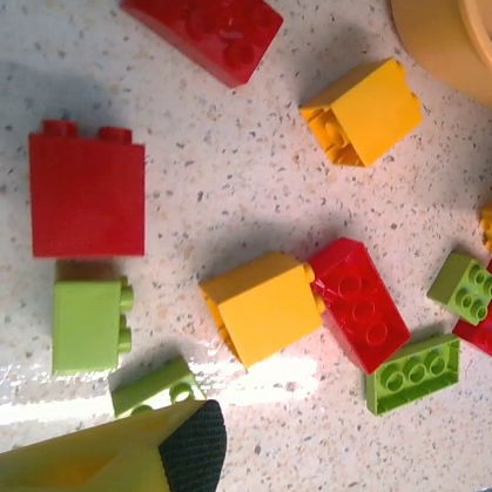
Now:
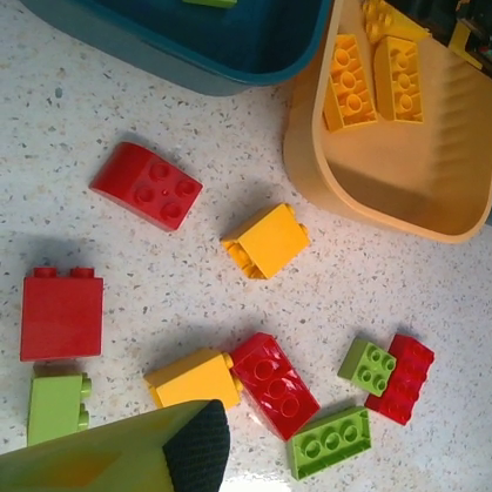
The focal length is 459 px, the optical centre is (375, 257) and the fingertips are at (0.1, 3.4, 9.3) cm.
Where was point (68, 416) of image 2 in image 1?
[104, 335]
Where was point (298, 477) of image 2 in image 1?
[377, 412]
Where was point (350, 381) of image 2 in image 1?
[442, 304]
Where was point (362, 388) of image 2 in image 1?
[455, 313]
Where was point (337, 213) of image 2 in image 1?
[450, 84]
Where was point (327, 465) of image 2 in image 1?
[408, 400]
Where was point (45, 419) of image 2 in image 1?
[74, 337]
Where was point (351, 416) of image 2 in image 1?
[440, 345]
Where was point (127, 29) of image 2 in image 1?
out of view
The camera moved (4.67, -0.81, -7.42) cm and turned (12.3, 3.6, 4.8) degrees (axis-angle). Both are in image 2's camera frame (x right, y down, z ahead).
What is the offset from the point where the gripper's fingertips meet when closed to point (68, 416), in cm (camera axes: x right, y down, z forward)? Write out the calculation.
Match in image 1: (104, 335)
Lens distortion: small
Without the rotation = (104, 335) rotated by (-12.3, -3.6, -4.8) degrees = (55, 475)
Disparity in y = 475 - 416 = 59 px
Pixels from centre = 475 - 257 = 218 px
Depth = (focal length × move down - pixels from centre × move ahead) / disparity = (459 × (-0.81) - 218 × (-7.42)) / 59 = (-371.79 - (-1617.56)) / 59 = 1245.77 / 59 = 21.1 cm
Right of the camera ≈ -14.3 cm
Down from the camera ≈ 7.5 cm
Offset = (right, down, depth) - fingertips = (-14.3, 7.5, 21.1) - (0.1, 3.4, 9.3) = (-14.4, 4.1, 11.8) cm
If I closed now, would that point be between the fingertips? no
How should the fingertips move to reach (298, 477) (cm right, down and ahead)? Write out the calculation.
Match in image 1: (377, 412)
Lens distortion: small
Without the rotation = (377, 412) rotated by (-12.3, -3.6, -4.8) degrees = (366, 533)
Disparity in x = 366 - 298 = 68 px
Pixels from centre = 366 - 375 = -9 px
Depth = (focal length × move right - pixels from centre × move ahead) / disparity = (459 × 4.67 - (-9) × (-7.42)) / 68 = (2143.53 - 66.78) / 68 = 2076.75 / 68 = 30.5 cm
Right of the camera = (x - centre x) × depth / focal length = (298 - 375) × 30.5 / 459 = -5.1 cm
Down from the camera = (y - centre y) × depth / focal length = (477 - 257) × 30.5 / 459 = 14.6 cm
Offset = (right, down, depth) - fingertips = (-5.1, 14.6, 30.5) - (0.1, 3.4, 9.3) = (-5.2, 11.2, 21.2) cm
If I closed now, would that point be between the fingertips? no
